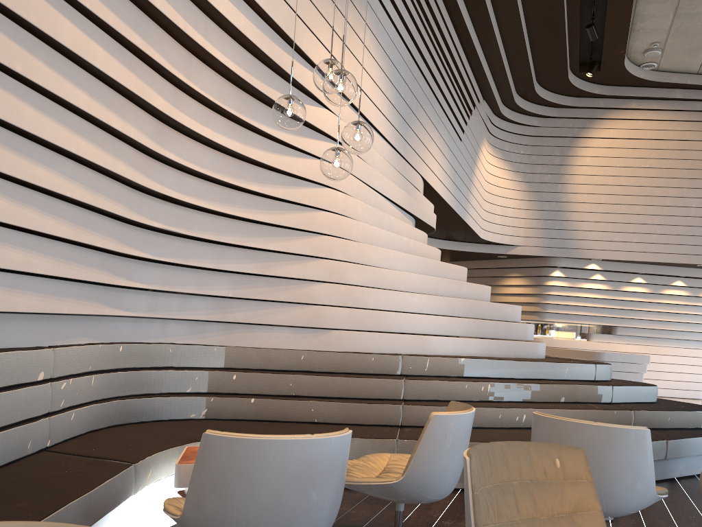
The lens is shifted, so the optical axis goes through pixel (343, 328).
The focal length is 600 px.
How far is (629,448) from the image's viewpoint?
9.14ft

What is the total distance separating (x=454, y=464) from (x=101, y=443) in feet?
6.36

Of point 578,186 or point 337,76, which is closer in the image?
point 337,76

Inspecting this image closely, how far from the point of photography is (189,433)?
3821mm

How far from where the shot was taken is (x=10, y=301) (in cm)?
264

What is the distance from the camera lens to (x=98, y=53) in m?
2.61

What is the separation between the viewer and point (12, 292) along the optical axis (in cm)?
265

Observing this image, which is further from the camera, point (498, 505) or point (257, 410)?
point (257, 410)

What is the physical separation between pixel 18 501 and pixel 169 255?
6.26 ft

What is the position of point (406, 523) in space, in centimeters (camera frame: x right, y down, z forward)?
(37, 113, 352)

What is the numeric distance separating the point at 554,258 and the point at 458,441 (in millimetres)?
10019

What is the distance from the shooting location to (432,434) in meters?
2.80

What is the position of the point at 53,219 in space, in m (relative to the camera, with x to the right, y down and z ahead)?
(-1.32, -0.50, 2.75)

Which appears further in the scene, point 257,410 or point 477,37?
point 477,37

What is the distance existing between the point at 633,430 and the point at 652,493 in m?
0.36

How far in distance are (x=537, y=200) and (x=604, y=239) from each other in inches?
58.5

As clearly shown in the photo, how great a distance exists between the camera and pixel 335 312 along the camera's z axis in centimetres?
474

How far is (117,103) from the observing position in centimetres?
288

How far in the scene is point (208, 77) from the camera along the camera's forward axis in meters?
3.39

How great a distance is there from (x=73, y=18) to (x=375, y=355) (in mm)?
3114

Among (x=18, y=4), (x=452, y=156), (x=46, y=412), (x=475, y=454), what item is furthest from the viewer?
(x=452, y=156)

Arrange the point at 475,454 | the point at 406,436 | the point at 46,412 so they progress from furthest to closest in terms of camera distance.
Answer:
the point at 406,436 > the point at 46,412 > the point at 475,454

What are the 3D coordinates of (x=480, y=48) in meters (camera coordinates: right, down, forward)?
(2.06, -4.21, 9.07)
